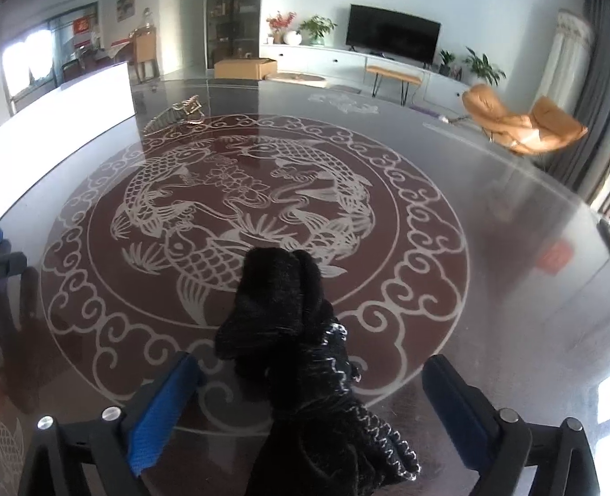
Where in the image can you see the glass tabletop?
(504,248)

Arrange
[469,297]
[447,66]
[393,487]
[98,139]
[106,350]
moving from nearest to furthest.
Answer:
1. [393,487]
2. [106,350]
3. [469,297]
4. [98,139]
5. [447,66]

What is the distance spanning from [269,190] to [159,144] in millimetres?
167

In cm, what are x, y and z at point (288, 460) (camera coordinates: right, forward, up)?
(-0.5, 6.3, -6.2)

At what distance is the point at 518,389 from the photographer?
10.5 cm

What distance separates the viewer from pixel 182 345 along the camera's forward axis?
117mm

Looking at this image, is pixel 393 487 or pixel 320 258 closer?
pixel 393 487

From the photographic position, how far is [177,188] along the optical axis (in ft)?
0.666

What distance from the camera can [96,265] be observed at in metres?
0.145

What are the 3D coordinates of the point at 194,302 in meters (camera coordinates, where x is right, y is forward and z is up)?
(-0.058, 0.134, -0.028)

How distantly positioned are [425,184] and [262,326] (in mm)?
211

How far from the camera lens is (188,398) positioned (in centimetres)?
9.1

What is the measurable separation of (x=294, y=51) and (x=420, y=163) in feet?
9.605

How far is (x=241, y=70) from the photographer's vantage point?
235.6 centimetres

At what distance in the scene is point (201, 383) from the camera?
0.105 meters

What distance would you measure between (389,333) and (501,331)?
79 millimetres

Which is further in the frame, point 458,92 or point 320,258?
point 458,92

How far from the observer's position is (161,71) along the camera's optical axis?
3060mm
